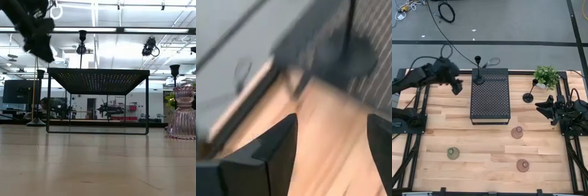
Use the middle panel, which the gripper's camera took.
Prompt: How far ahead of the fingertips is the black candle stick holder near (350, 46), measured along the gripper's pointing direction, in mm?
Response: 104 millimetres ahead.

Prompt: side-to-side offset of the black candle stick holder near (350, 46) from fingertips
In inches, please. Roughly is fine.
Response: Around 1 inch right.

